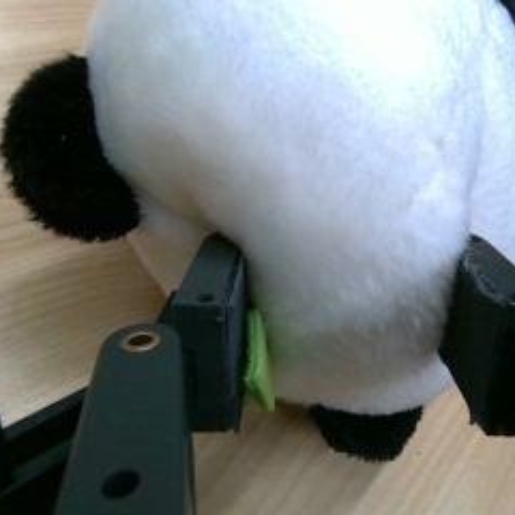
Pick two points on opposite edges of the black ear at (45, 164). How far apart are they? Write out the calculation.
Actual span ≈ 2.1 cm
Endpoints: (9, 178), (99, 144)
Span in the image = √((99 − 9)² + (178 − 144)²) = 96 px
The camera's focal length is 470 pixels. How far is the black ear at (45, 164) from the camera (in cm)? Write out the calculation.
Distance from the camera = focal length × actual span ÷ span in the image = 470 × 2.1 ÷ 96 = 10.3 cm
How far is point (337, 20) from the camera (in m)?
0.089
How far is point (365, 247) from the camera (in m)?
0.086
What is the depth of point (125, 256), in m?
0.154
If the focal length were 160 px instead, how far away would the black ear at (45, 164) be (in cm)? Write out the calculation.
Distance from the camera = focal length × actual span ÷ span in the image = 160 × 2.1 ÷ 96 = 3.5 cm
